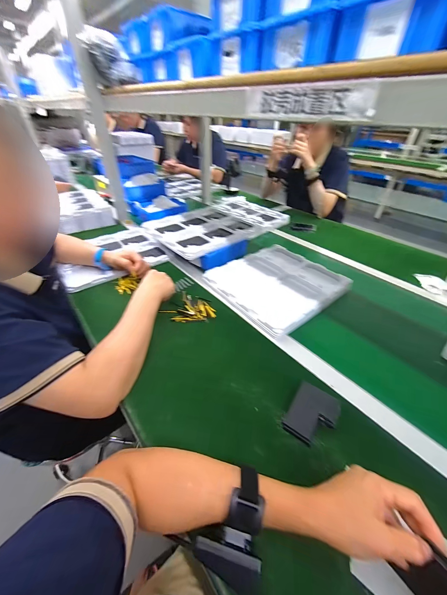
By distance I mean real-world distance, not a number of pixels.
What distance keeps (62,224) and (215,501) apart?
941 millimetres

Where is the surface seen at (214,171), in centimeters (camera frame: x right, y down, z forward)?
(-6.3, -84.2, 153.6)

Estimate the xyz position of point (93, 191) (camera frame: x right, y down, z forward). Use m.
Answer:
(-0.577, -0.469, 1.018)

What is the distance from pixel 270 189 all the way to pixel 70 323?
111.9 centimetres

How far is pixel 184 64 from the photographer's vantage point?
1.563 ft

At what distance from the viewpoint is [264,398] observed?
15.46 inches

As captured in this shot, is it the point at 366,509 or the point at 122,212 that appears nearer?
the point at 366,509

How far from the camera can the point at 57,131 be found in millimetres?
1861

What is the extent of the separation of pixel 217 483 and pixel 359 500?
0.472 ft

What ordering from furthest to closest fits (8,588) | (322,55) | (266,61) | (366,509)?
(266,61) → (322,55) → (366,509) → (8,588)

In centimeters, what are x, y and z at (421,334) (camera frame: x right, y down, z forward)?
(47.1, 8.7, 54.7)

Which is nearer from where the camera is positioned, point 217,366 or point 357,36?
point 357,36

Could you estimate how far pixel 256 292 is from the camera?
1.947 ft

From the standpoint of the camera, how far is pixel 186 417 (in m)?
0.370

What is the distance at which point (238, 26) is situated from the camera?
37.9 cm

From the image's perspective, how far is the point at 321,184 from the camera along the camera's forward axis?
100.5cm

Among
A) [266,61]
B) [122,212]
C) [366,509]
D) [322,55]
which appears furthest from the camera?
[122,212]

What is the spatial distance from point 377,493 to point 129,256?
0.641 m

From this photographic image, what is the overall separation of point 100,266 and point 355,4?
67.4 cm

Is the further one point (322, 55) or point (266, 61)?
point (266, 61)

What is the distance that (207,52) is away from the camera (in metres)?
0.446

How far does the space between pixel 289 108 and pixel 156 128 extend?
216.7cm

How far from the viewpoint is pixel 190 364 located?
44.2 centimetres
